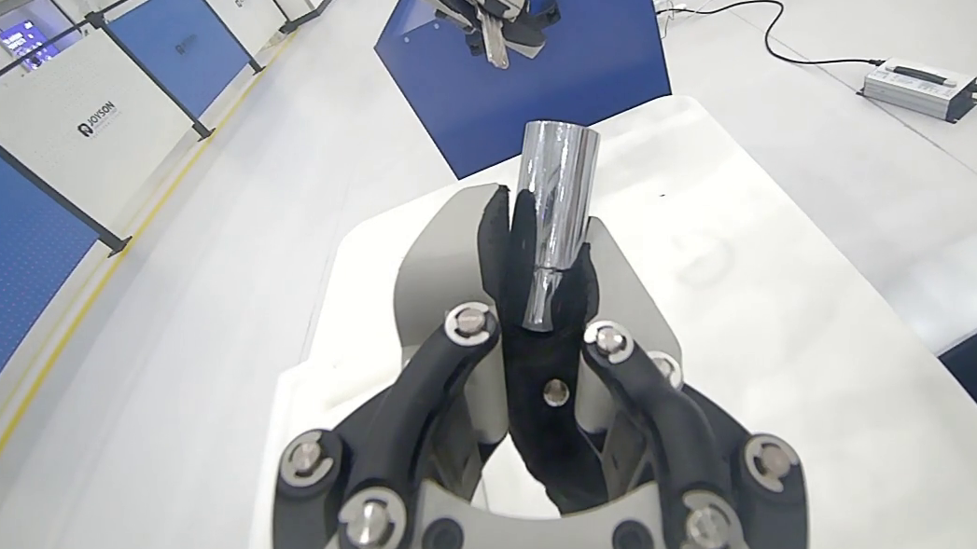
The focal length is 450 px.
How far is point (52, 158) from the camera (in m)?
2.639
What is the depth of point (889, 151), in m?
1.186
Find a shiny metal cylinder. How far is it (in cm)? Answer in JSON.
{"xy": [557, 163], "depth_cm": 11.6}
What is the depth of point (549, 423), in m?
0.108
